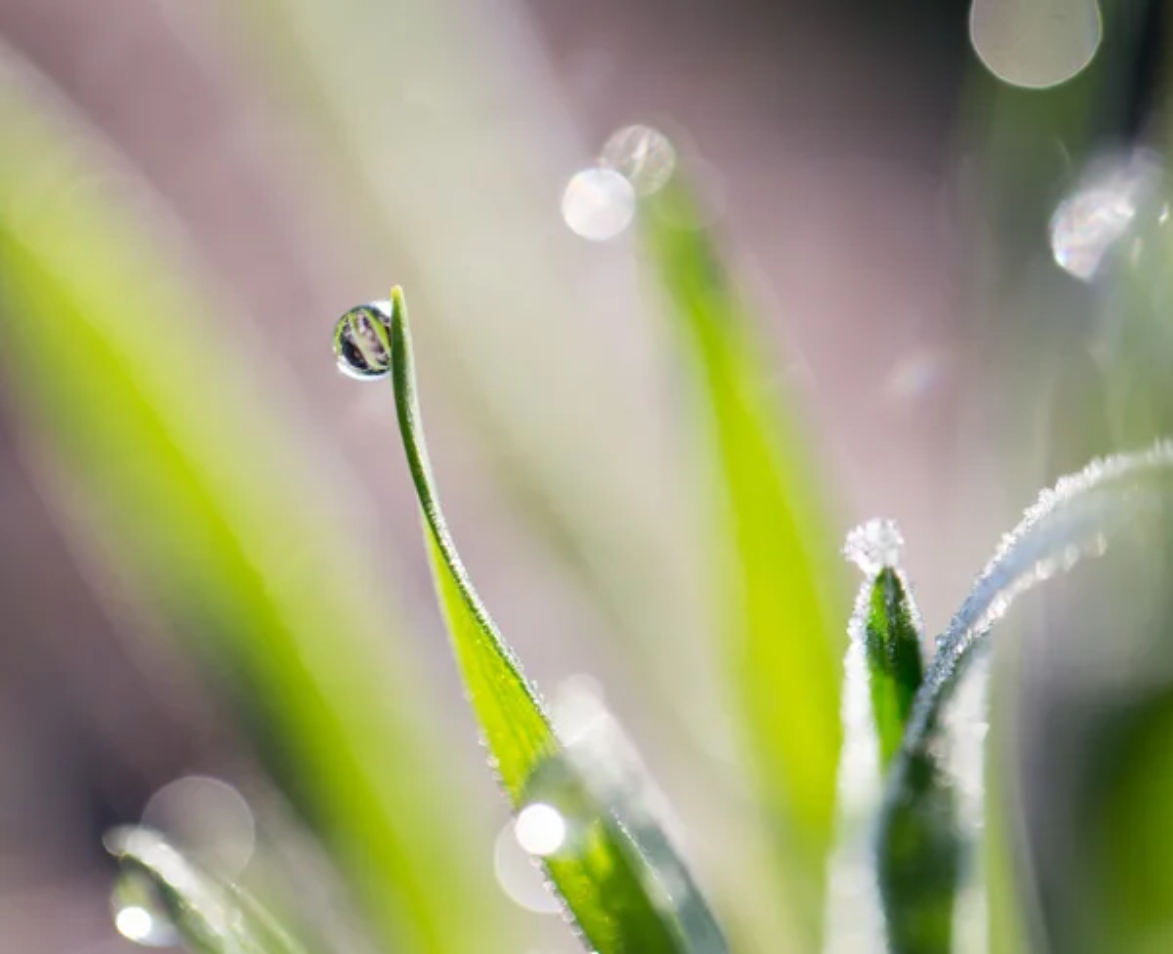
Measured in 3D, the distance from pixel x=726, y=434 to pixel x=788, y=618 is 0.2 inches.
Pixel x=788, y=618 is at a depth of 2.4 inches.
Along the camera's viewing axis, pixel x=419, y=759 is 2.4 inches out.
The real-world distance between pixel x=225, y=505 and the curved grass blade located at x=759, y=552 is approximately 0.6 inches.
Seen from the camera, the curved grass blade located at x=759, y=552 lies at a depth of 2.4 inches.
The distance between the lens and pixel x=726, y=434 is 2.4 inches.
